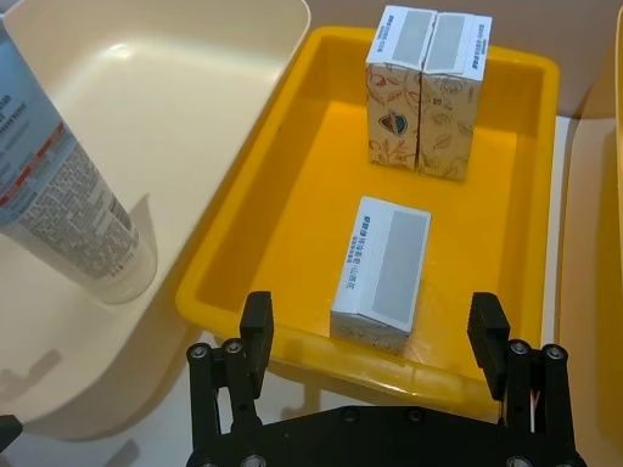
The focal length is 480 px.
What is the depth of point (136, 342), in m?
0.235
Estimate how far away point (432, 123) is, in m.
0.311
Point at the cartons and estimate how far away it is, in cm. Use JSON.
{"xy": [380, 259], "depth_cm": 21.2}
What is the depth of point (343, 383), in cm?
28.6
